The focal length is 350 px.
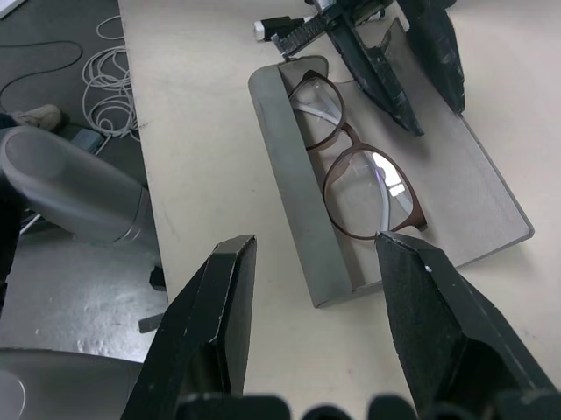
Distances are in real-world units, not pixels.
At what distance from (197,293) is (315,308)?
115 millimetres

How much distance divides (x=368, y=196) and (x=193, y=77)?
0.472 ft

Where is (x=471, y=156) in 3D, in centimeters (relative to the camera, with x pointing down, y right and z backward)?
(-2.8, 10.0, -17.7)

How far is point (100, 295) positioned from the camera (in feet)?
2.940

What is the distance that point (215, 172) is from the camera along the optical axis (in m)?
0.209

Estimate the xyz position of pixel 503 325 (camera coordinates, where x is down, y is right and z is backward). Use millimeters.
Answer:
(21, 42, -63)

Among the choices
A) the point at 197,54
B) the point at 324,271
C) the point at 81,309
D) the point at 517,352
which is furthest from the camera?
the point at 81,309

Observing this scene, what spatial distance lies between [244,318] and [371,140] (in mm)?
160

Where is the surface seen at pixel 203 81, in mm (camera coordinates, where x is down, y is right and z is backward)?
(-88, -49, -235)

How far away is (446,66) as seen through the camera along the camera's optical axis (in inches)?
6.68

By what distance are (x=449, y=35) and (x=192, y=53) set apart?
166 millimetres

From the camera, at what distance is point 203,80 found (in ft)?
0.771

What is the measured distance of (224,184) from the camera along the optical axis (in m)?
0.206

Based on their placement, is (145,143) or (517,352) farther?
(145,143)

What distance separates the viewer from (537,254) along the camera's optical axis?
18.9 centimetres

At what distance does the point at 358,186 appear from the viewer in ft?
0.651

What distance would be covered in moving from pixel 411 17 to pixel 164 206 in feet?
0.554

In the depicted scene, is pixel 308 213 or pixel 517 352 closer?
pixel 517 352

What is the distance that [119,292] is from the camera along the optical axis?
89.7 centimetres

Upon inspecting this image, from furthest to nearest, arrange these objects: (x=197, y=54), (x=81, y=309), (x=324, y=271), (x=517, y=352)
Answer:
(x=81, y=309) > (x=197, y=54) > (x=324, y=271) > (x=517, y=352)

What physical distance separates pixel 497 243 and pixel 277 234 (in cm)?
10.9

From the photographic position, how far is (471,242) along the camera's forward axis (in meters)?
0.170

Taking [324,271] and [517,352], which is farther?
[324,271]
